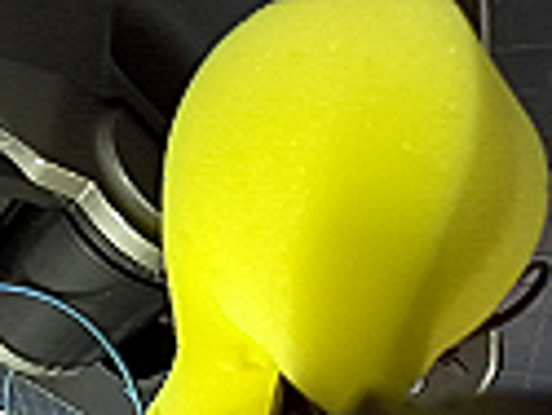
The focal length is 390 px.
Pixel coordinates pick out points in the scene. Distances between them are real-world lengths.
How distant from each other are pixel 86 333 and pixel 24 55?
234 millimetres

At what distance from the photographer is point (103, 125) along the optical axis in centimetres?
21.4

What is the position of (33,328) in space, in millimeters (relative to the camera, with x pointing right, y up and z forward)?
(-160, -80, 242)

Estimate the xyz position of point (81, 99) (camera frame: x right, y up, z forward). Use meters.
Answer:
(-0.113, 0.063, 0.218)

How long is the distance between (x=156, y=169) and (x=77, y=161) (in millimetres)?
45

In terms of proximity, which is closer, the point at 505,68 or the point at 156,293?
the point at 156,293

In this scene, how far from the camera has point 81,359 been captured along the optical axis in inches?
10.68

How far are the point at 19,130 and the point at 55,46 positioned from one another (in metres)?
0.152

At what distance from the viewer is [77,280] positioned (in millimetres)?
216

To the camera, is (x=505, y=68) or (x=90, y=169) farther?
(x=505, y=68)

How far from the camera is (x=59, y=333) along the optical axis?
0.800 feet

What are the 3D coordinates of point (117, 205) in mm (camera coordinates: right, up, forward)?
(-83, 1, 196)

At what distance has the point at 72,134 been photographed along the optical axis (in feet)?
0.652

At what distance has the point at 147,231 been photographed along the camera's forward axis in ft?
0.661

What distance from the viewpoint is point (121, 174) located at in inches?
7.87

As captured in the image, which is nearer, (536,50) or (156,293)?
(156,293)

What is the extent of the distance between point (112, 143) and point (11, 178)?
5.3cm

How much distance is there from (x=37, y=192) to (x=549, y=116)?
0.550m

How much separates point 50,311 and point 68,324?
0.014 metres

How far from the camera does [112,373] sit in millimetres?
329

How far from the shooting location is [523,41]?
462mm
